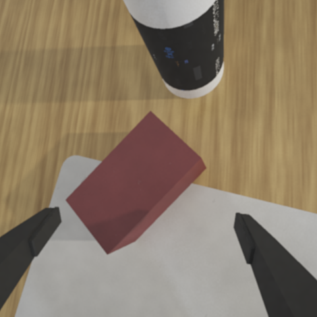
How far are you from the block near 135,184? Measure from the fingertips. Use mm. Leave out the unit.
43
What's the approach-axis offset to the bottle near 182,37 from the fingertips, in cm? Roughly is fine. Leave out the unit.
5
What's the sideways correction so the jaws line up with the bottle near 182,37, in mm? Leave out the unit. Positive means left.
-16
